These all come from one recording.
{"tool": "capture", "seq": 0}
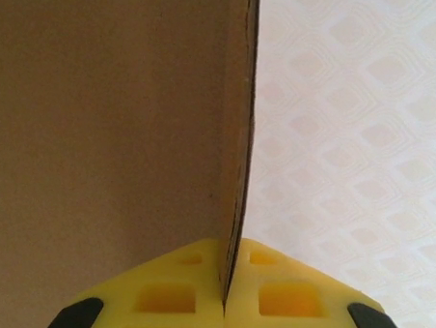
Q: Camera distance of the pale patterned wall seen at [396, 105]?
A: Approximately 33.2cm.
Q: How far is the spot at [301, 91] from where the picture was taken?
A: Approximately 36.4cm.
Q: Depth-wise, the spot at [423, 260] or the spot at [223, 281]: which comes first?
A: The spot at [223, 281].
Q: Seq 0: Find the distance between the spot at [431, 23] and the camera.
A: Approximately 28.7cm.
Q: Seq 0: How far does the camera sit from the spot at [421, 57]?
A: Approximately 30.3cm.
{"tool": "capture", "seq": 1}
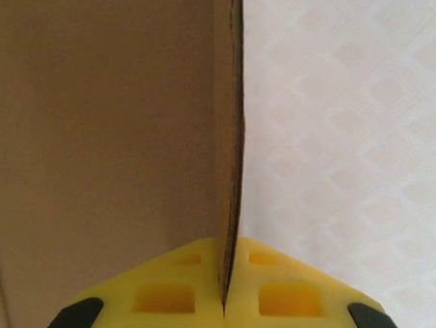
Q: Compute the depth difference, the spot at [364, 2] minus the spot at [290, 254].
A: Approximately -15.5cm.
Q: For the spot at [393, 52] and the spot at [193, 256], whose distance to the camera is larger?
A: The spot at [393, 52].
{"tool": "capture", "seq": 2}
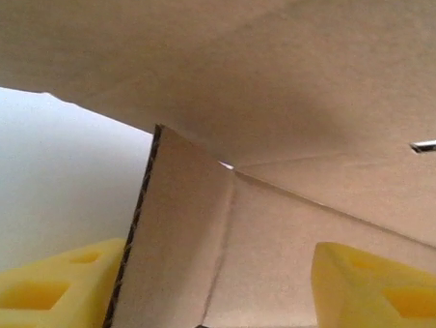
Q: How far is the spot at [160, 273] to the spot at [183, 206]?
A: Approximately 1.6cm.
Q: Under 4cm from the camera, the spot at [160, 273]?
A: No.
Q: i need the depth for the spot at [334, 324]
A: Approximately 8.1cm.
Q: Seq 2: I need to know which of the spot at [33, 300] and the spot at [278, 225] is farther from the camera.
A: The spot at [278, 225].
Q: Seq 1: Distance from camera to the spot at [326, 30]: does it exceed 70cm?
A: No.
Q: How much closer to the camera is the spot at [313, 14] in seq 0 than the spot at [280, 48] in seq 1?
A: 5.8cm.
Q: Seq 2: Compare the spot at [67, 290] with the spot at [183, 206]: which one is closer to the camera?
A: The spot at [67, 290].
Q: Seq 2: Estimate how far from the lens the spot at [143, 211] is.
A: Approximately 7.7cm.
